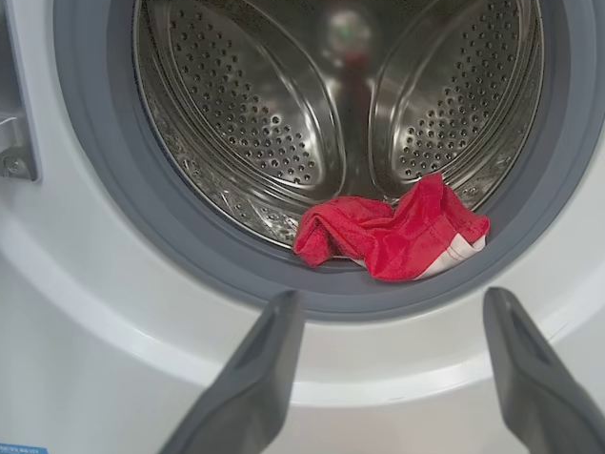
**I'm wondering how far point x=420, y=313 is from point x=368, y=216. [inches] Round it. Digits only.**
4

**Can you tell how far point x=185, y=25 is from the camera in inches? Round it. Digits only.**
22

**what is distance between point x=45, y=15 and point x=245, y=101
[inches] Round it. Digits only.**
14

**Which of point x=48, y=61 or point x=420, y=313 is the shorter distance from the camera?**
point x=48, y=61

**Guess how far point x=368, y=216 is from the lens. [inches] Round it. Digits only.**
15

**Can you estimate how far point x=185, y=25 is from point x=48, y=61 in inches? Round it. Digits only.**
13

**Estimate depth: point x=197, y=299. [inches] Round it. Digits only.**
14

**Range to point x=245, y=101 in inches? Round it. Digits only.**
24

